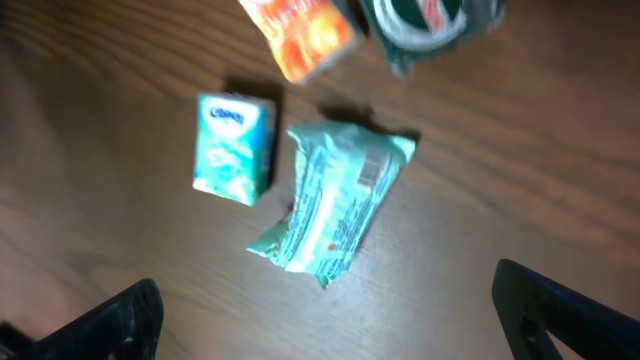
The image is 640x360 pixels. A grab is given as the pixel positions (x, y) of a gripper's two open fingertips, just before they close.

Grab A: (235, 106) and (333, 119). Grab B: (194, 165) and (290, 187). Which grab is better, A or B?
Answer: B

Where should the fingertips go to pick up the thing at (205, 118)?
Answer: [[260, 205], [272, 90]]

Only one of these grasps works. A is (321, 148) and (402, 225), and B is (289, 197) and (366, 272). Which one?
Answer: B

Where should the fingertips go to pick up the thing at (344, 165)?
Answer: [[293, 177], [384, 230]]

